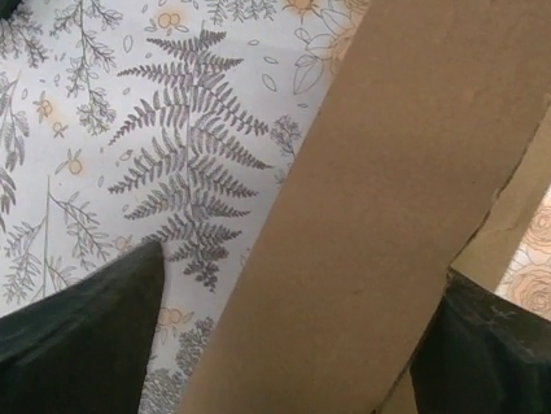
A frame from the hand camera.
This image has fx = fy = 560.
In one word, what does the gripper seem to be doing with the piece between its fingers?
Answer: Grasping
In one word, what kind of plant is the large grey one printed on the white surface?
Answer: Fern
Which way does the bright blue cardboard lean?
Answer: The cardboard is brown, not blue.
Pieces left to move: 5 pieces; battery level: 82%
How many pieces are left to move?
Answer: There are 5 pieces left to move.
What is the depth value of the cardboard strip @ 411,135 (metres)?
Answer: 0.128
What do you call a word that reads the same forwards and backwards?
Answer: A word that reads the same both ways is called a palindrome.
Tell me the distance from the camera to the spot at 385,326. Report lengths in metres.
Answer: 0.124
